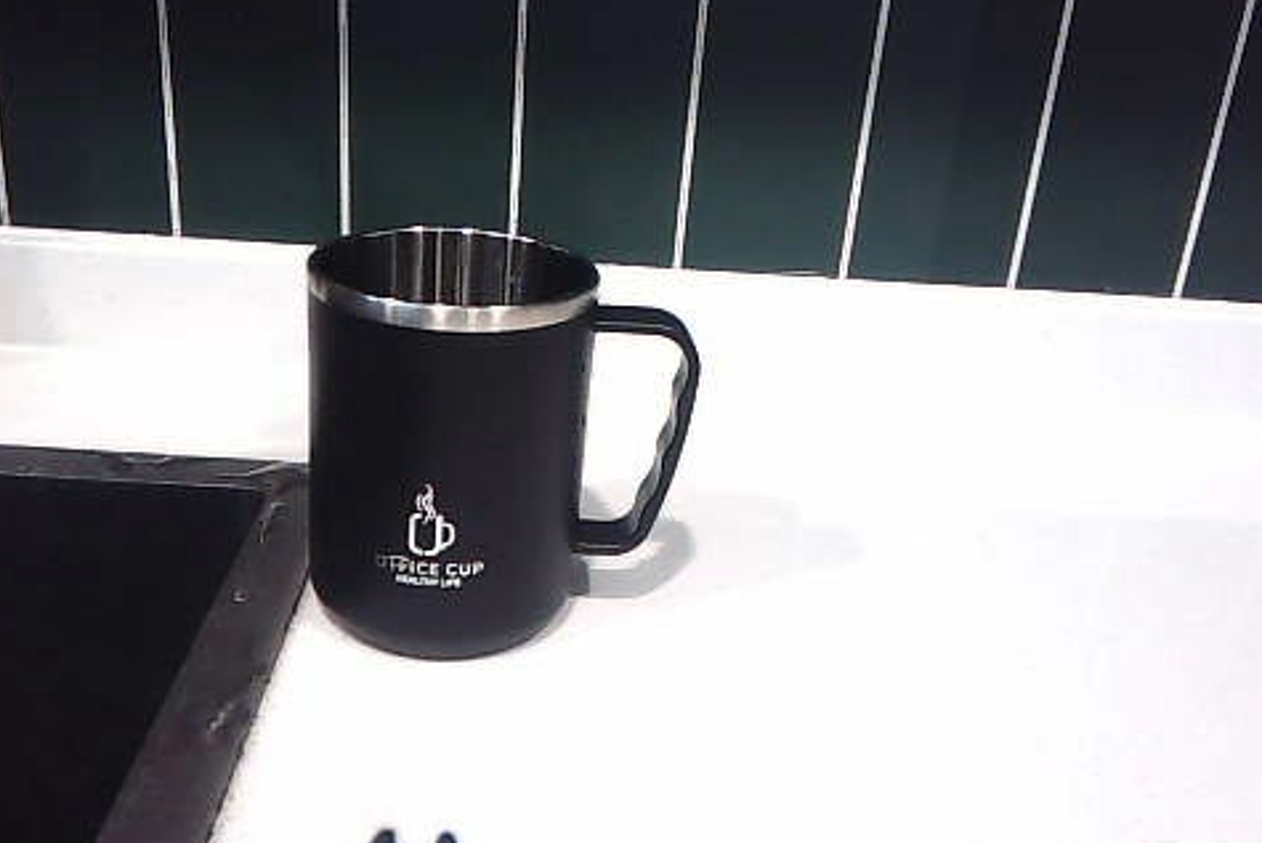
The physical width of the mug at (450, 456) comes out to 11 centimetres.
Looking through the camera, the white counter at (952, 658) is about 37 centimetres away.
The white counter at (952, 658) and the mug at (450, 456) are 17 centimetres apart.
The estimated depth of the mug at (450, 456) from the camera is 33 centimetres.
